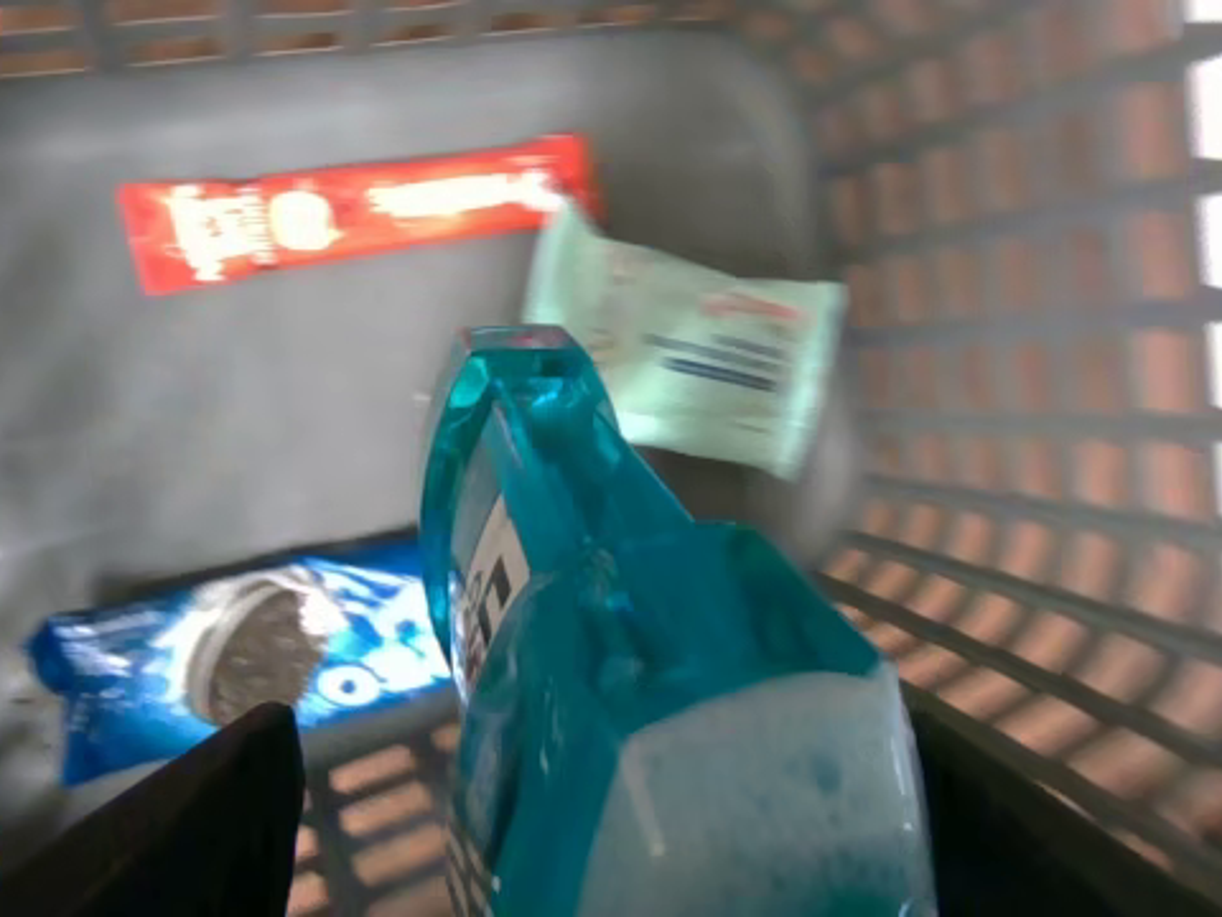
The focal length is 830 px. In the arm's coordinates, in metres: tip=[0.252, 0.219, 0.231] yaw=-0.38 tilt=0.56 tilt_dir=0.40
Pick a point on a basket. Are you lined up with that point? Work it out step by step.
Basket: pixel (1073, 174)
Where the gripper would land: (570, 752)
Error right in the picture: about 0.210 m
Error up in the picture: about 0.113 m
Picture right, in the arm's axes = (cos(yaw), sin(yaw)) = (cos(-0.38), sin(-0.38)) = (0.929, -0.371)
Picture up, in the arm's axes = (-sin(yaw), cos(yaw)) = (0.371, 0.929)
Move = error right * picture right + error up * picture up = 0.210 * (0.929, -0.371) + 0.113 * (0.371, 0.929) = (0.237, 0.027) m
Goal = tip + move = (0.252, 0.219) + (0.237, 0.027) = (0.489, 0.246) m
Distance to move = sqrt(0.237^2 + 0.027^2) = 0.239 m
Lined up (within 0.02 m)? 0.239 >= 0.02, so no
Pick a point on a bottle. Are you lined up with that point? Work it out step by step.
Bottle: pixel (688, 762)
Where the gripper would land: (570, 752)
Error right in the picture: about -0.006 m (measured parallel to the ground, though from here the point appears right of the landing spot)
Error up in the picture: about 0.014 m
Picture right, in the arm's axes = (cos(yaw), sin(yaw)) = (cos(-0.38), sin(-0.38)) = (0.929, -0.371)
Picture up, in the arm's axes = (-sin(yaw), cos(yaw)) = (0.371, 0.929)
Move = error right * picture right + error up * picture up = -0.006 * (0.929, -0.371) + 0.014 * (0.371, 0.929) = (0.000, 0.015) m
Goal = tip + move = (0.252, 0.219) + (0.000, 0.015) = (0.252, 0.234) m
Distance to move = sqrt(0.000^2 + 0.015^2) = 0.015 m
Lined up (within 0.02 m)? 0.015 < 0.02, so yes
